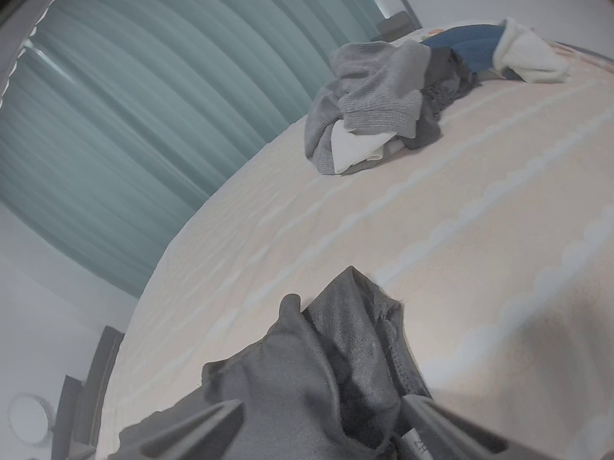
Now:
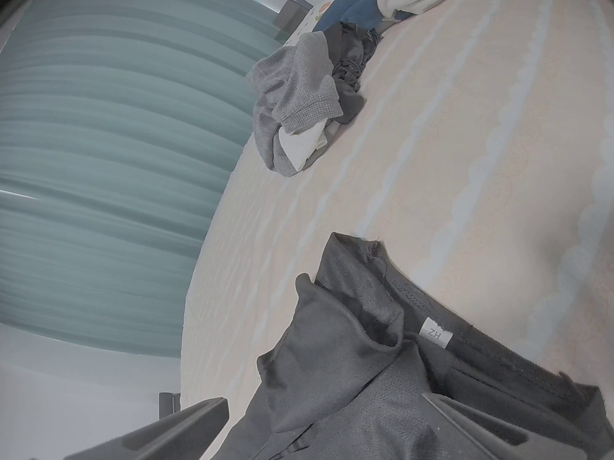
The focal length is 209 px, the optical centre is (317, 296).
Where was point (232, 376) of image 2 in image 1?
[176, 356]
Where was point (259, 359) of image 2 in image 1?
[207, 365]
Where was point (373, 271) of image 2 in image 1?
[380, 337]
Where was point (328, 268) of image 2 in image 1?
[328, 305]
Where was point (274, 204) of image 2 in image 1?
[295, 195]
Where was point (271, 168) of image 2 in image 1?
[309, 157]
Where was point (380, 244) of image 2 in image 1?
[401, 307]
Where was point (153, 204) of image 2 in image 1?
[178, 139]
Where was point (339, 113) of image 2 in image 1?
[411, 135]
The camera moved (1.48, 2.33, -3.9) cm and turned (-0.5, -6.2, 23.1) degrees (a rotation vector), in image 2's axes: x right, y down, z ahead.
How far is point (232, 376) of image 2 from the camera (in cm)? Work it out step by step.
In image 1: (176, 356)
Lens distortion: too large to triangulate
Depth ≈ 35.9 cm
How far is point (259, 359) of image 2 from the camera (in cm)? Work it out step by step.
In image 1: (207, 365)
Lens distortion: too large to triangulate
Depth ≈ 22.6 cm
